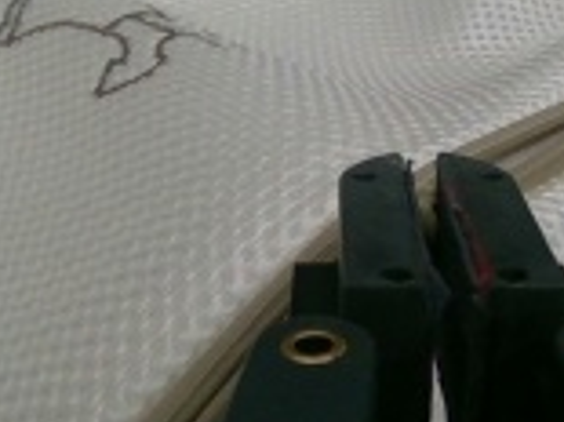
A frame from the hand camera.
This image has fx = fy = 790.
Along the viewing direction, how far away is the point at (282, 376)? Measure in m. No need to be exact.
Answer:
0.07
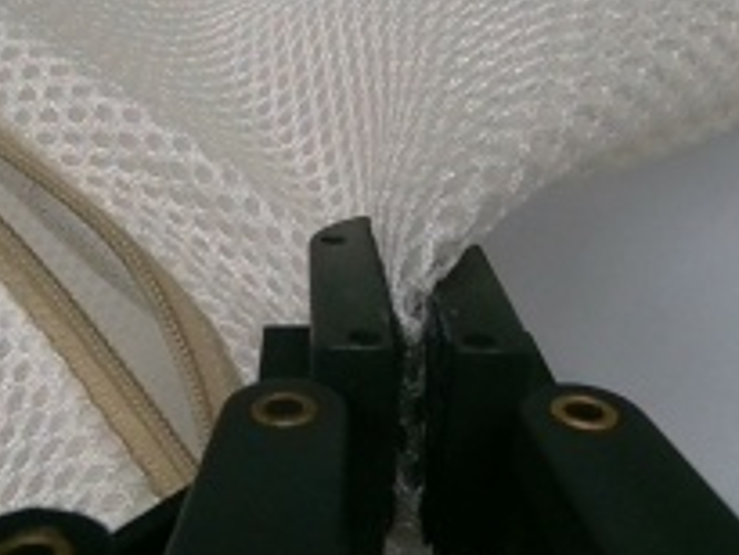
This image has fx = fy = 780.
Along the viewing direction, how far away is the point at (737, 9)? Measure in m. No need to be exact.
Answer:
0.13
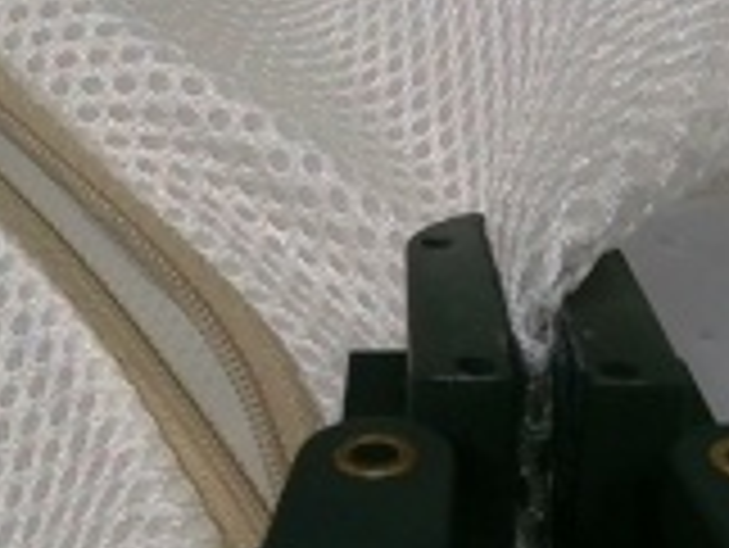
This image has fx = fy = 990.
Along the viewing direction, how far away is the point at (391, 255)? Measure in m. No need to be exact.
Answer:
0.13
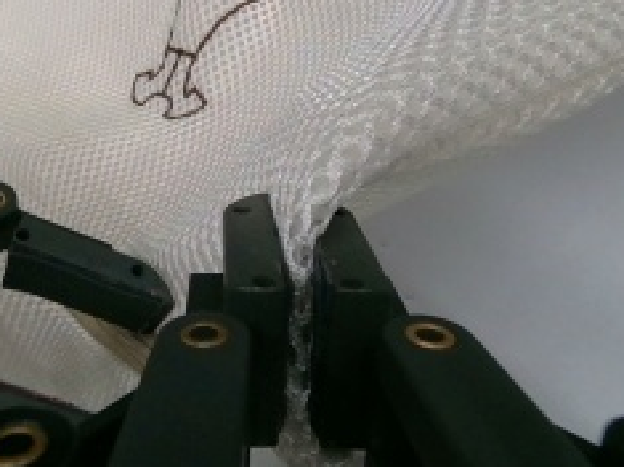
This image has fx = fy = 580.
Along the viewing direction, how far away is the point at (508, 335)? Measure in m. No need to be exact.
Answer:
0.20
